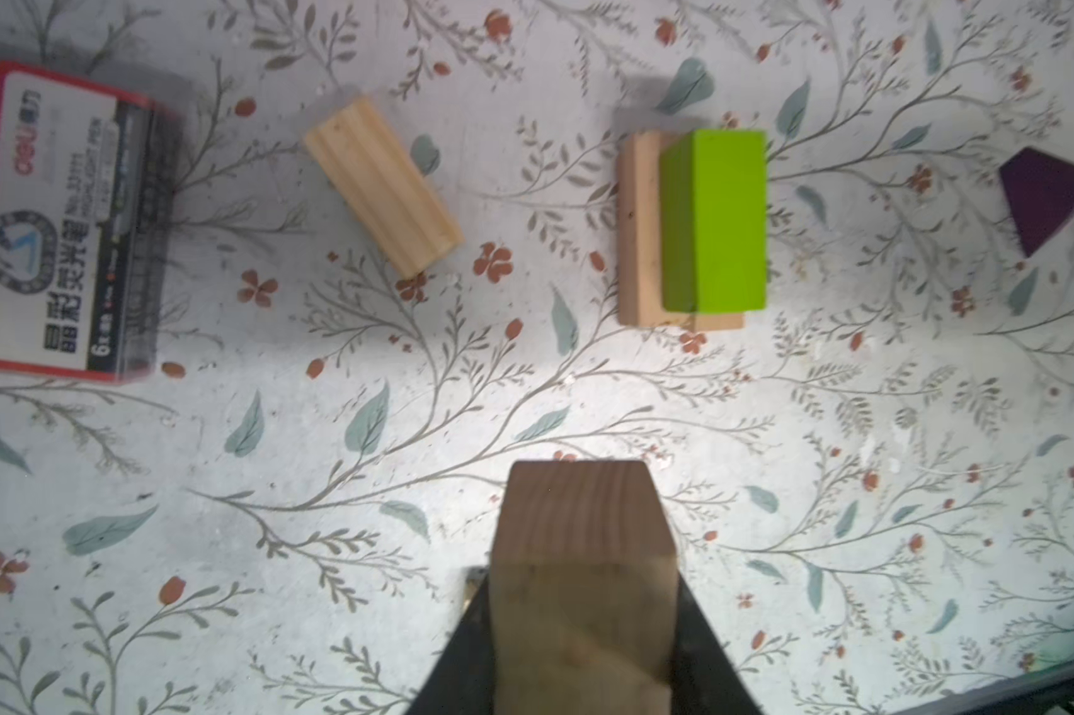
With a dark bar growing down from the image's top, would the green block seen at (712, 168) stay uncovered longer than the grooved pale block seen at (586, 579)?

No.

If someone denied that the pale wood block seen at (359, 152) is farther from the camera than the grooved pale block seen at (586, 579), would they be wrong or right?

Wrong.

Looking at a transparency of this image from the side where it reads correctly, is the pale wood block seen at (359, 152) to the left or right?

Left.

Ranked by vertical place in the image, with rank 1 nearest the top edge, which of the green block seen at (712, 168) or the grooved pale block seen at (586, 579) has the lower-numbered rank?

The green block.

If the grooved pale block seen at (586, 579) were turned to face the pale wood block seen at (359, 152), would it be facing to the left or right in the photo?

Left.

